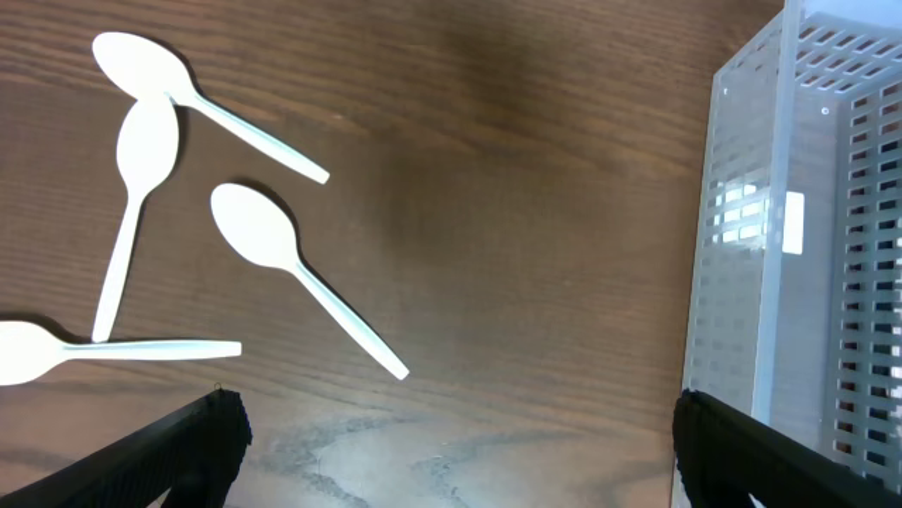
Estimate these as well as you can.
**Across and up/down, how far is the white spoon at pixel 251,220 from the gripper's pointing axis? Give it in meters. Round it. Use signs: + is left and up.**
+0.13, -0.04

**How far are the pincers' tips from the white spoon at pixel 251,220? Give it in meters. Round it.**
0.25

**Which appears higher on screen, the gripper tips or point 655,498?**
the gripper tips

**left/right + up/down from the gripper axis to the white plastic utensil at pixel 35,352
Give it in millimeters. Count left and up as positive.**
+257, -104

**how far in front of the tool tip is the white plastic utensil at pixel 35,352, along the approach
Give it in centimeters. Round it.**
15

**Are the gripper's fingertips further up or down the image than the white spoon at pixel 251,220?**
down

